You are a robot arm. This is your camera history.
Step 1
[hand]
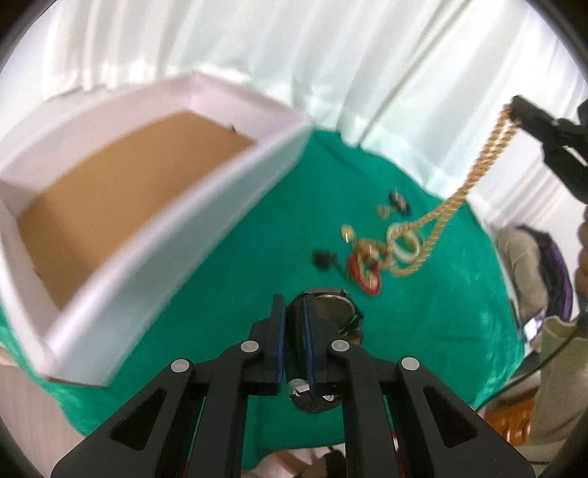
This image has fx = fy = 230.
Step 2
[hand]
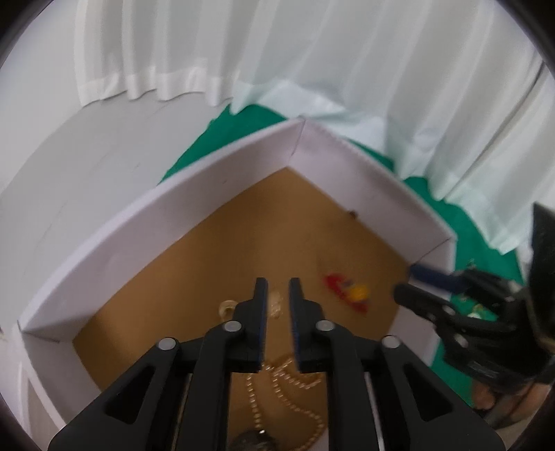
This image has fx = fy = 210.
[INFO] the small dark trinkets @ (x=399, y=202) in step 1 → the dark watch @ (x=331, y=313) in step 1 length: 17.5 in
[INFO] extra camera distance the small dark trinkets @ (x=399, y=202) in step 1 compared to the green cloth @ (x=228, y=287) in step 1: 10.0 in
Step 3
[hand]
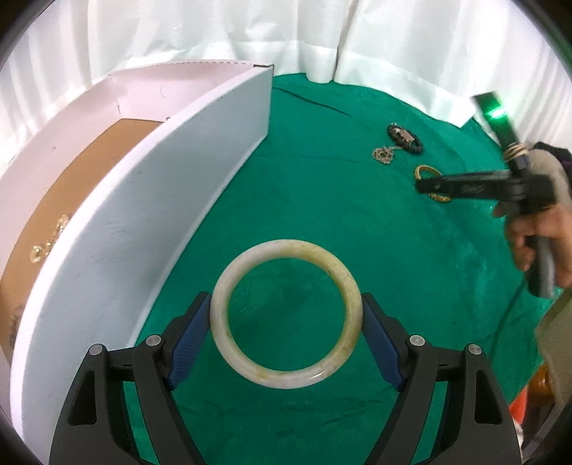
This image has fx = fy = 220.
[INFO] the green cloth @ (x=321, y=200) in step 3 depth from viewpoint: 8.7 in
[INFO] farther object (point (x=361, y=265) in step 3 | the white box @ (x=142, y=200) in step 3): Point (x=361, y=265) in step 3
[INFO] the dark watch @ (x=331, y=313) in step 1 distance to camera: 5.5 in
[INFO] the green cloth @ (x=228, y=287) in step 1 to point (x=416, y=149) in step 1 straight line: 27.6 in
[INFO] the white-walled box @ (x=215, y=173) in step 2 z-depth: 9.0 in
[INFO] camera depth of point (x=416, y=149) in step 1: 24.2 in
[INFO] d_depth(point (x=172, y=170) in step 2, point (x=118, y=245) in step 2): 6.3 in
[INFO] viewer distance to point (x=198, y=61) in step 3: 7.5 in
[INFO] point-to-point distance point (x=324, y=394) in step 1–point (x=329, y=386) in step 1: 0.2 in
